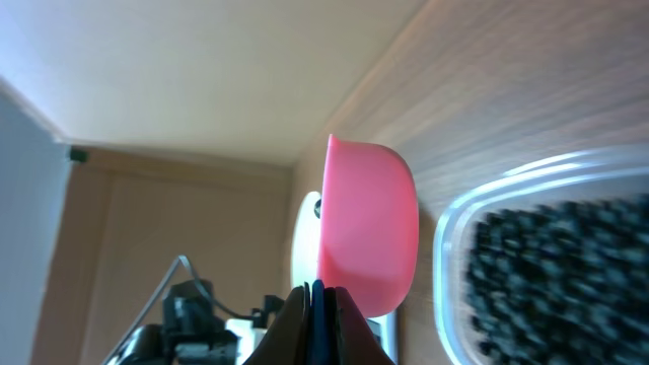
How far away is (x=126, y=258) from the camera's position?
107.0 cm

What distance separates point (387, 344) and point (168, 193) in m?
0.98

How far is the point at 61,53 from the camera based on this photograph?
0.61 meters

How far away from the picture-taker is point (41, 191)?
1051 millimetres

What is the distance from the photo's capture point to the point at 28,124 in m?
1.00

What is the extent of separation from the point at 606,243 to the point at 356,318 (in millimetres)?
154

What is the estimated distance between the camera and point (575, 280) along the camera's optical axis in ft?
0.54

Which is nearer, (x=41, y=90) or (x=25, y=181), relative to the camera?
(x=41, y=90)

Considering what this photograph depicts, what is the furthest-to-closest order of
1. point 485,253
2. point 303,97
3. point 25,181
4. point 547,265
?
1. point 25,181
2. point 303,97
3. point 485,253
4. point 547,265

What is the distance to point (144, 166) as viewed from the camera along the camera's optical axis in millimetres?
1130

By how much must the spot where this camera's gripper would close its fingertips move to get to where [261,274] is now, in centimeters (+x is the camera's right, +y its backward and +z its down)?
(-21.1, -106.2, 29.1)

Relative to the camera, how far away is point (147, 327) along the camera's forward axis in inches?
19.08

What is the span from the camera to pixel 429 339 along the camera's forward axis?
0.34 metres

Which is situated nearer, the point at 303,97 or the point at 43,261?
the point at 303,97

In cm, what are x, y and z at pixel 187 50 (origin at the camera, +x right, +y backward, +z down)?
(-23.8, -58.0, -23.3)

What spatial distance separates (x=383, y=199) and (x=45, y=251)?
4.363 ft

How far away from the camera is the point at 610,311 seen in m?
0.15

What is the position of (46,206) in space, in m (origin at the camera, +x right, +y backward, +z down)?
(-0.898, -1.062, 0.080)

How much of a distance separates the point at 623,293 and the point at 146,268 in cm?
119.6

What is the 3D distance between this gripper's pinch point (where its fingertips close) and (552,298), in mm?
147

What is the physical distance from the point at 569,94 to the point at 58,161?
136.3cm

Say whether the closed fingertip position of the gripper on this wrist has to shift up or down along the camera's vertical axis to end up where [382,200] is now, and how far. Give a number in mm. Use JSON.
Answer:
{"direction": "up", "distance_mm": 28}

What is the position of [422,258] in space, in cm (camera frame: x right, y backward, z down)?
(11.4, -36.9, 8.6)

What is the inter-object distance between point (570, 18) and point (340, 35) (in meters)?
0.34

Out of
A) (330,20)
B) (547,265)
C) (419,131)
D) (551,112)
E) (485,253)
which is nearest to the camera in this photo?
(547,265)

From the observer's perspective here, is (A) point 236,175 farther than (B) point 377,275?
Yes

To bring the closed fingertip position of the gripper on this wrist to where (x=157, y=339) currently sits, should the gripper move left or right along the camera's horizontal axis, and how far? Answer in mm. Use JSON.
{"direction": "left", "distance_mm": 234}
